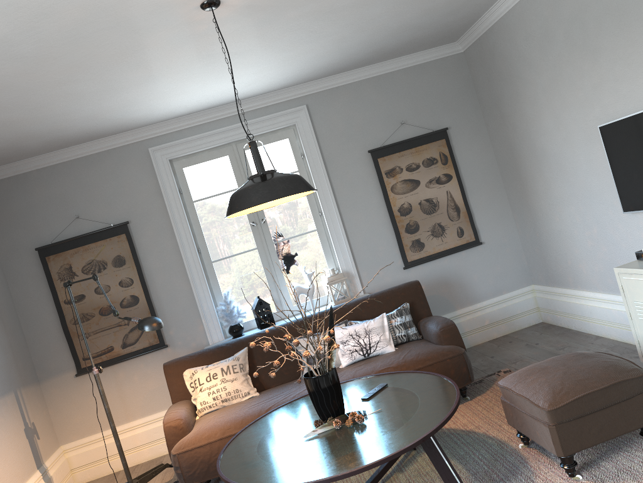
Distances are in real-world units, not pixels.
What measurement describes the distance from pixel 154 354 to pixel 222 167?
1.74 metres

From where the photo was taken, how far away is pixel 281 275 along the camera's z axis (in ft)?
16.5

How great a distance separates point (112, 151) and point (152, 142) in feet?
1.14

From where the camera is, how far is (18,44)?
8.75 ft

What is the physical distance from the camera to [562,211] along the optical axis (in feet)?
14.6

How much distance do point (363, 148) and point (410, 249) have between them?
3.37ft

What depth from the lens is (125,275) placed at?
4766 mm

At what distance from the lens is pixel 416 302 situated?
177 inches

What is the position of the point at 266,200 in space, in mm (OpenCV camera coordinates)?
(-261, -176, 2649)

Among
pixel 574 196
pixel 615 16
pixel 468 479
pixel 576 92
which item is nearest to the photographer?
pixel 468 479

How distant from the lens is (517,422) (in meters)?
2.88

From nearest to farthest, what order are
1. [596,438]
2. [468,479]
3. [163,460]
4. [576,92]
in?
[596,438], [468,479], [576,92], [163,460]

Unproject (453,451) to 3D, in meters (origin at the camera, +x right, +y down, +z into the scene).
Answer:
(0.77, 1.23, 3.23)

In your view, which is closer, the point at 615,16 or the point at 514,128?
the point at 615,16

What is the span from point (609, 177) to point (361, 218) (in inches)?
81.5

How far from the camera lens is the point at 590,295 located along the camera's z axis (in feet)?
14.4

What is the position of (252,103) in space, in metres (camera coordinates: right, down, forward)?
(-0.62, -1.19, 4.94)

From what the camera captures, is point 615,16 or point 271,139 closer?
point 615,16

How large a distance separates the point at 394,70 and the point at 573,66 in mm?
1745

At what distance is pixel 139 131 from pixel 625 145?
3.72 metres

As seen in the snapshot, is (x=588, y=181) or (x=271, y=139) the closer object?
(x=588, y=181)

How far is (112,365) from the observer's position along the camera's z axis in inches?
187

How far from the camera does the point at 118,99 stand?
3885 mm
